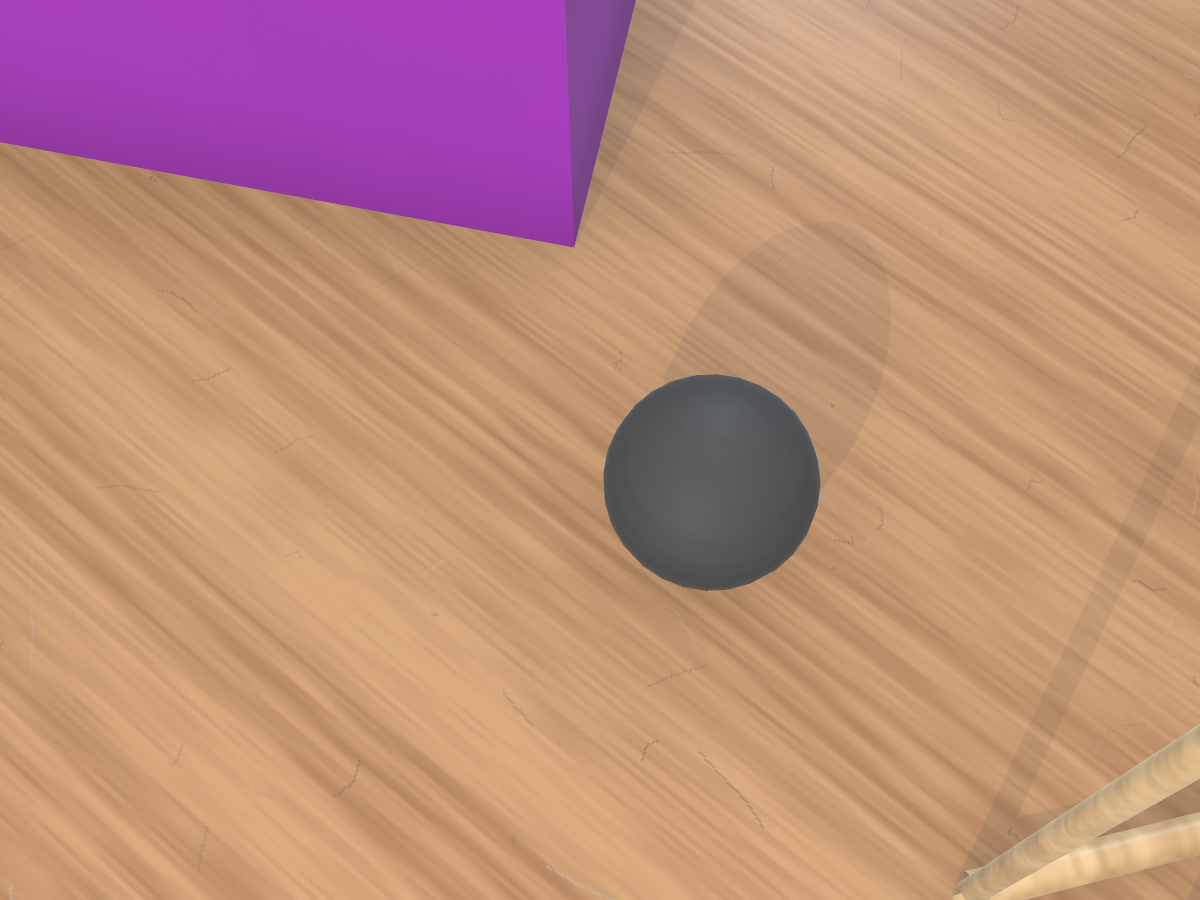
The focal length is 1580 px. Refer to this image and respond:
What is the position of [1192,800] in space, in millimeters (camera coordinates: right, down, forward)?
(108, 64, 289)

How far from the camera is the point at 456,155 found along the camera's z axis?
12.24 inches

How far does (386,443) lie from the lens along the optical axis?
0.317 m

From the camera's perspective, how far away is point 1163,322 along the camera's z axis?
1.073 feet

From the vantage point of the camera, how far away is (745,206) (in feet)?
1.109

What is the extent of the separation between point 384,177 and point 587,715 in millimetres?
117

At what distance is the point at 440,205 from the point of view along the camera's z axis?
1.083 ft

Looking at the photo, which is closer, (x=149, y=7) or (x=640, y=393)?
(x=149, y=7)

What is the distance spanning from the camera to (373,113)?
0.995 ft

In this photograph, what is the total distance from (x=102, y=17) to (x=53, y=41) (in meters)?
0.017

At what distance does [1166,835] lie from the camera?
0.914ft

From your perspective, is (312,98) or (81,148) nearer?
(312,98)

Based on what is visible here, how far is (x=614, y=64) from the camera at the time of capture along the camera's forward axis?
1.124ft

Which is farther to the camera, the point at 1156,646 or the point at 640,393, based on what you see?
the point at 640,393

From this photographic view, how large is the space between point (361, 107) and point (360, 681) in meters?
0.109

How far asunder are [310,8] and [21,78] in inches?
3.07

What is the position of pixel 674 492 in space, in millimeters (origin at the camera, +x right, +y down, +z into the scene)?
(13, 7, 274)
